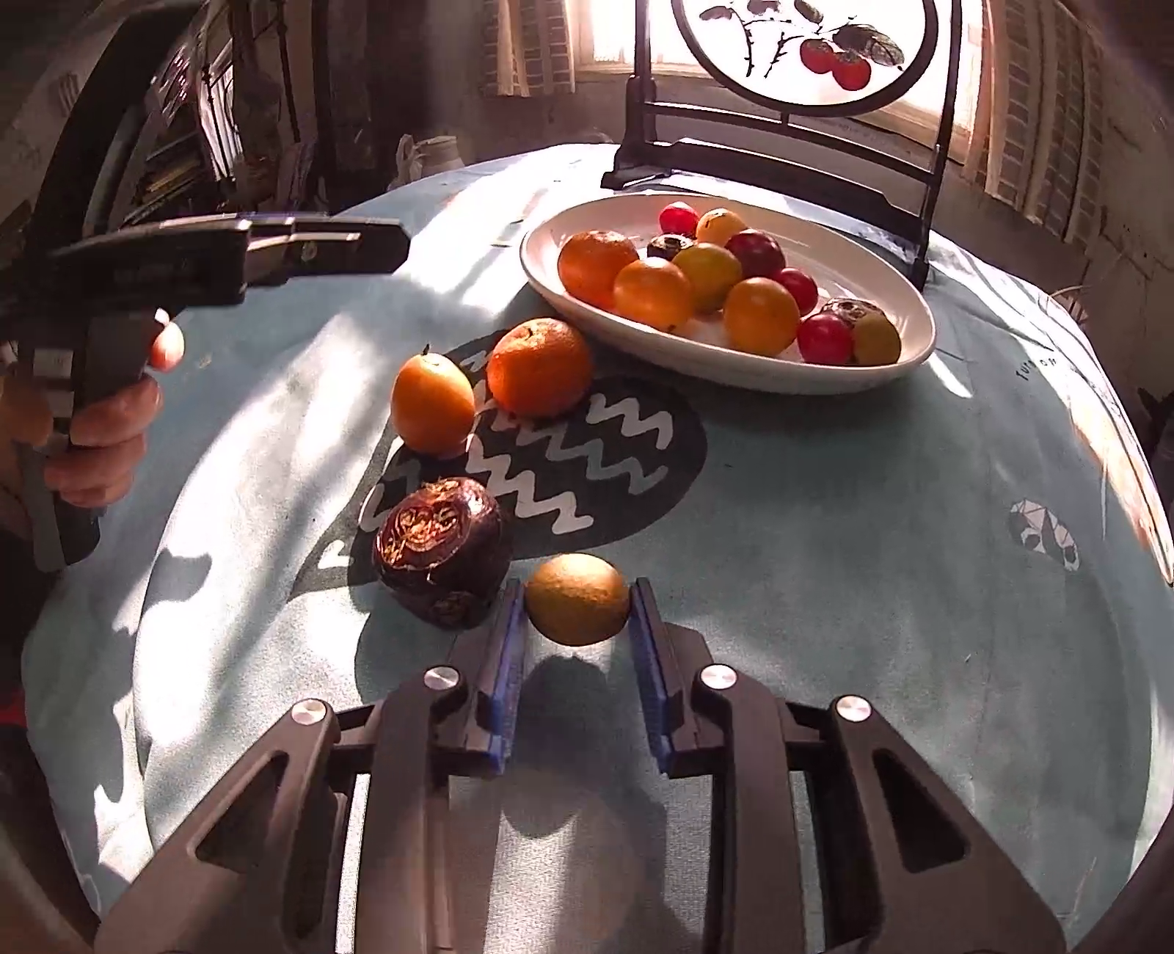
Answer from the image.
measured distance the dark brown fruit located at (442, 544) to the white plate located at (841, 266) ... 0.327 m
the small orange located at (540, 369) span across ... 0.044 m
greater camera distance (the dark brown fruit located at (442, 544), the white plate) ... the white plate
